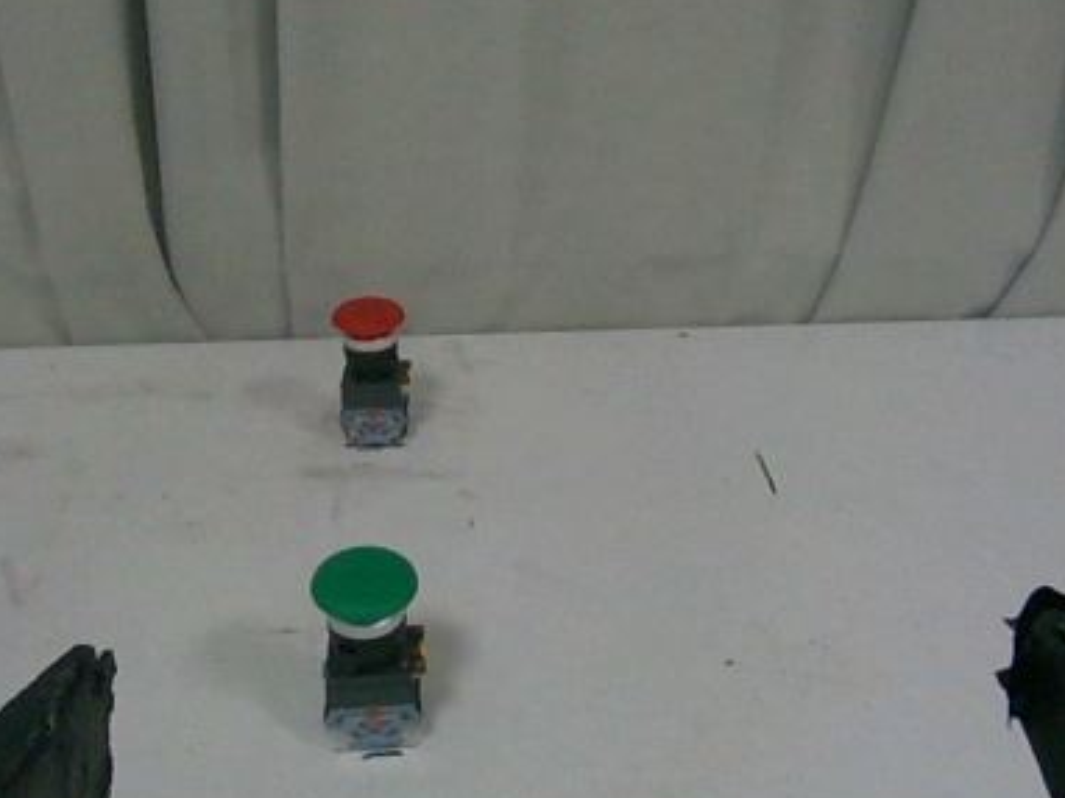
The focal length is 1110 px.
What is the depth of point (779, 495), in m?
0.565
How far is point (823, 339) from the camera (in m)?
0.705
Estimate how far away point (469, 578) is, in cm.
51.5
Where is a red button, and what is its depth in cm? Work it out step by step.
Position in the image: (363, 319)
Edge pixels: (333, 319), (402, 319)
Size in pixels = 402 - 333 = 69 px
Real size ~ 3.6 cm
Distance from the camera = focal length * real size / size in pixels = 1110 * 3.6 / 69 = 57.9 cm
